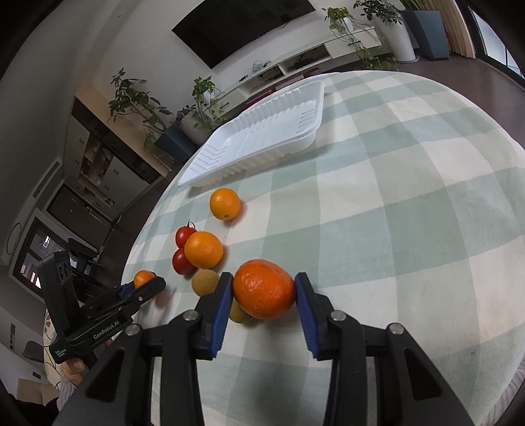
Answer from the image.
Grasp planning: width of the deeper orange mandarin at x=263, y=288? [cm] A rough figure will do.
Answer: 4
